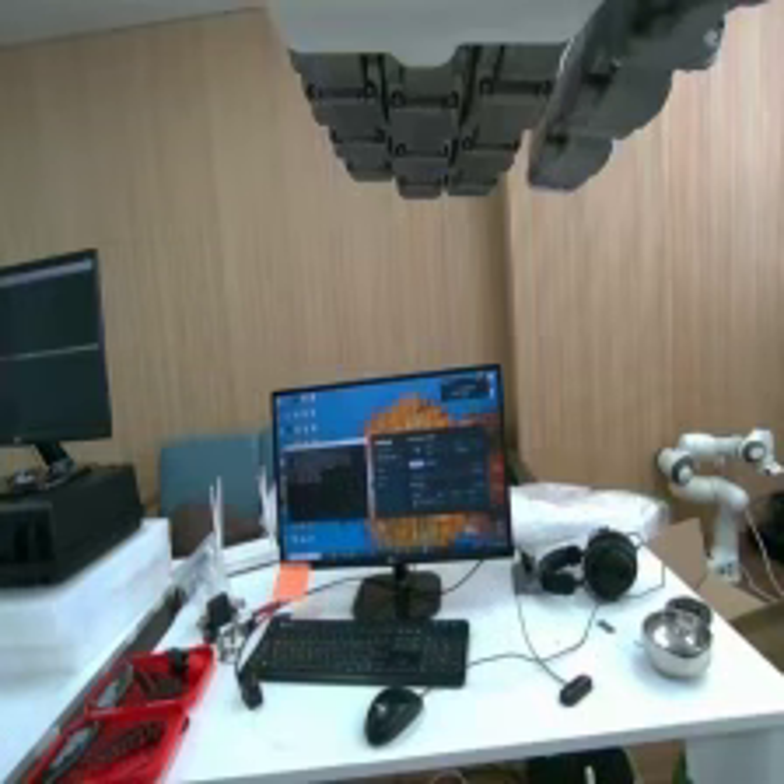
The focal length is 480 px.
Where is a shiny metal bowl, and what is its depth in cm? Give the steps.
Pixel: (677, 645)
Endpoints: (645, 644), (708, 644)
Apparent size = 708 − 645 = 63 px
Actual size ≈ 10.7 cm
Distance from the camera = focal length × actual size ÷ apparent size = 480 × 10.7 ÷ 63 = 81.5 cm
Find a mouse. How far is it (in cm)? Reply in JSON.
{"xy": [393, 715], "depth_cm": 76.8}
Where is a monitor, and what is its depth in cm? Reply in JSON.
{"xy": [393, 474], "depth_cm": 110.0}
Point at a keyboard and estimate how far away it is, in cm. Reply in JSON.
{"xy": [358, 649], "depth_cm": 95.7}
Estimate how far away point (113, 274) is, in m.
2.750
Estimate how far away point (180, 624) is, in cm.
113.4
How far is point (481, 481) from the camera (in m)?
1.066
